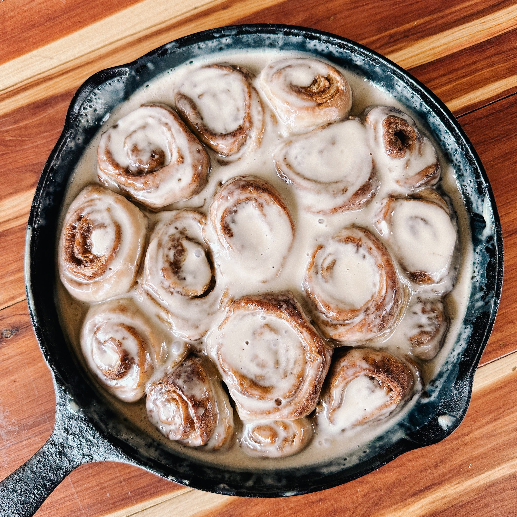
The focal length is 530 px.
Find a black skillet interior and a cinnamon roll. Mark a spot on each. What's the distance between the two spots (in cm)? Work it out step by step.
Black skillet interior: pixel (453, 368), depth: about 33.1 cm
Cinnamon roll: pixel (182, 274), depth: about 32.6 cm
Difference in the image plane: about 17.8 cm
Depth difference = 33.1 - 32.6 = 0.5 cm
Distance = sqrt(difference in the image plane^2 + depth difference^2) = sqrt(17.8^2 + 0.5^2) = 17.8 cm
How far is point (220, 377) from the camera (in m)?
0.337
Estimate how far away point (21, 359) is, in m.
0.378
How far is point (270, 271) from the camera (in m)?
0.326
